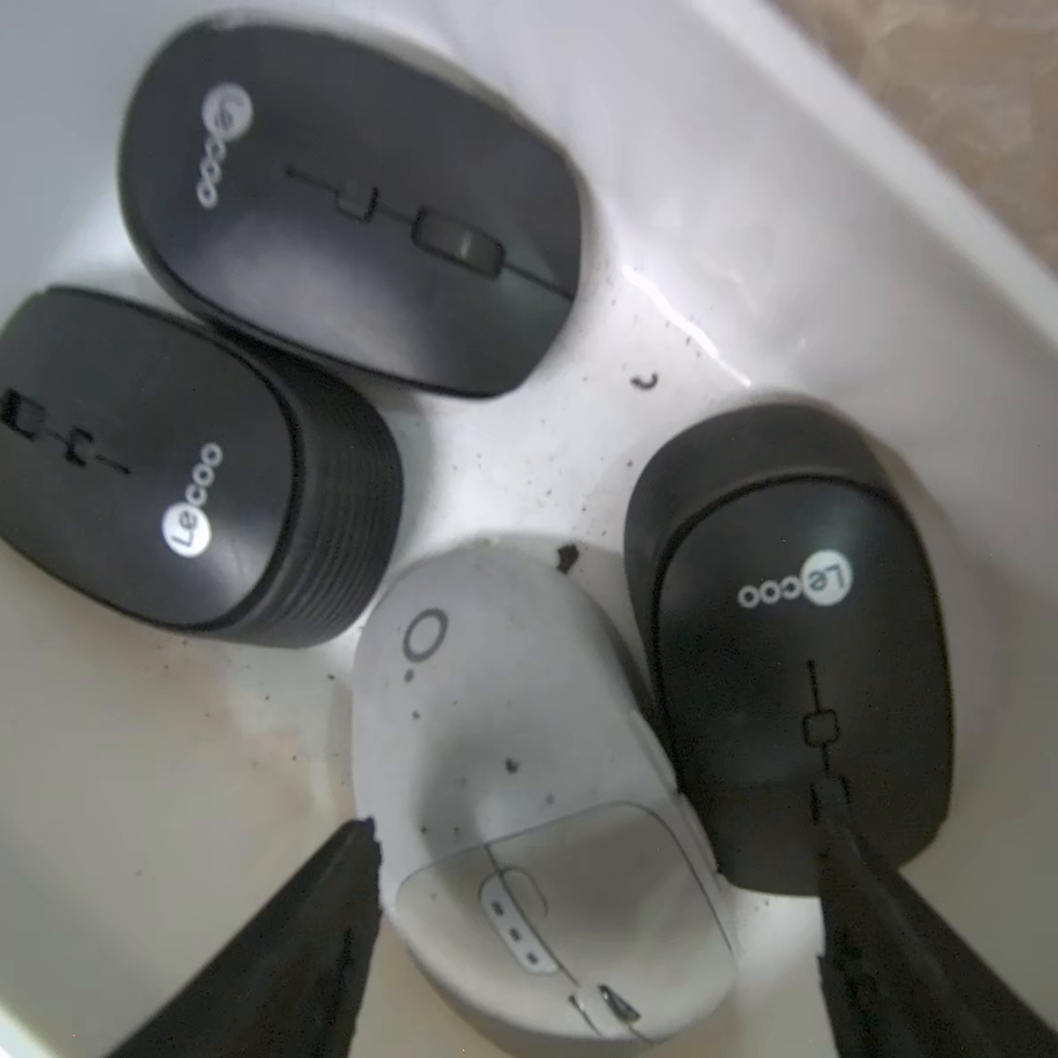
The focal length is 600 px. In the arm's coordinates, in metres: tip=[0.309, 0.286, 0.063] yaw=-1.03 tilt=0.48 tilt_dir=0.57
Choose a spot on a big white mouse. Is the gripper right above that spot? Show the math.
Big white mouse: at (546, 875)
Going straight down, the gripper lands at: (601, 834)
Error right in the picture: about -0.009 m
Error up in the picture: about -0.006 m
Picture right, in the arm's axes = (cos(yaw), sin(yaw)) = (cos(-1.03), sin(-1.03)) = (0.515, -0.857)
Picture up, in the arm's axes = (-sin(yaw), cos(yaw)) = (0.857, 0.515)
Move = error right * picture right + error up * picture up = -0.009 * (0.515, -0.857) + (-0.006) * (0.857, 0.515) = (-0.010, 0.005) m
Goal = tip + move = (0.309, 0.286) + (-0.010, 0.005) = (0.299, 0.291) m
Distance to move = sqrt((-0.010)^2 + 0.005^2) = 0.011 m
Lined up (within 0.02 m)? 0.011 < 0.02, so yes
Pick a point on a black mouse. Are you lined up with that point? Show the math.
Black mouse: at (346, 207)
Going straight down, the gripper lands at: (601, 834)
Error right in the picture: about -0.049 m
Error up in the picture: about 0.107 m
Picture right, in the arm's axes = (cos(yaw), sin(yaw)) = (cos(-1.03), sin(-1.03)) = (0.515, -0.857)
Picture up, in the arm's axes = (-sin(yaw), cos(yaw)) = (0.857, 0.515)
Move = error right * picture right + error up * picture up = -0.049 * (0.515, -0.857) + 0.107 * (0.857, 0.515) = (0.066, 0.097) m
Goal = tip + move = (0.309, 0.286) + (0.066, 0.097) = (0.375, 0.383) m
Distance to move = sqrt(0.066^2 + 0.097^2) = 0.117 m
Lined up (within 0.02 m)? 0.117 >= 0.02, so no
